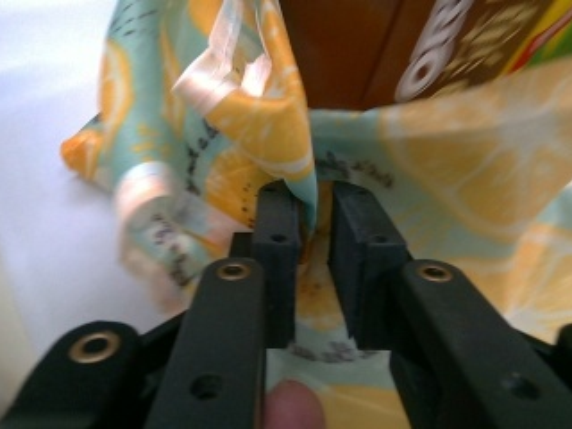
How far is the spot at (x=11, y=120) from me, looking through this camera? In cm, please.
15.4 centimeters
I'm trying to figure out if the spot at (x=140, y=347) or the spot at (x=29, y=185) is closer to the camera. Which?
the spot at (x=140, y=347)
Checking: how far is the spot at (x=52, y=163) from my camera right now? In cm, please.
14.5 centimeters
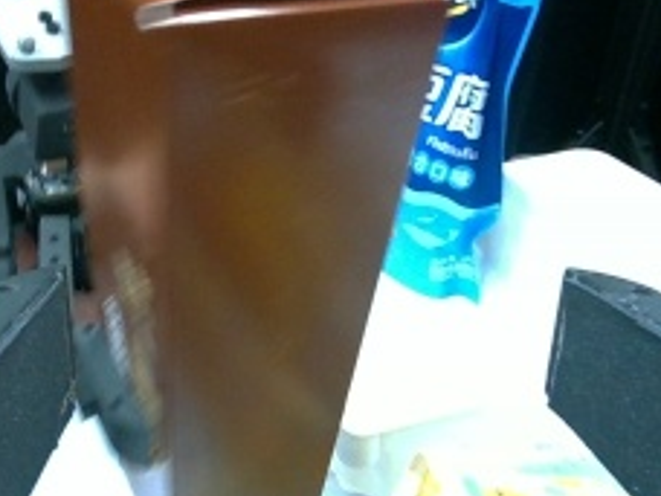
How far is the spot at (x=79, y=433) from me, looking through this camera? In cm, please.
36.0 centimeters
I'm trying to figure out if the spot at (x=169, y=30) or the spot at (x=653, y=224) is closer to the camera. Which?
the spot at (x=169, y=30)
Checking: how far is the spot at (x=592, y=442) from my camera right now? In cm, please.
9.2 centimeters
